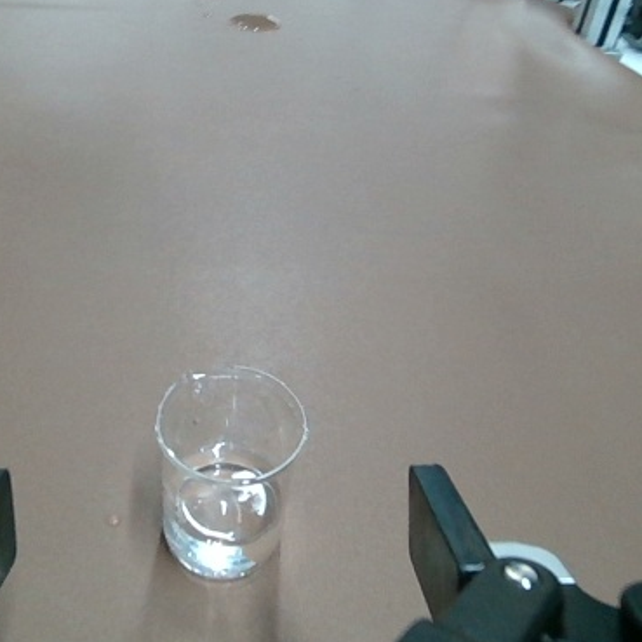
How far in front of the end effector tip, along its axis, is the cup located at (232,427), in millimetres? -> roughly 118 millimeters
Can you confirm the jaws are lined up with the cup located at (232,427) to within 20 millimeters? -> no
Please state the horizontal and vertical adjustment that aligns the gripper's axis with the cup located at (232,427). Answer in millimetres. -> right by 1 millimeter, down by 38 millimeters
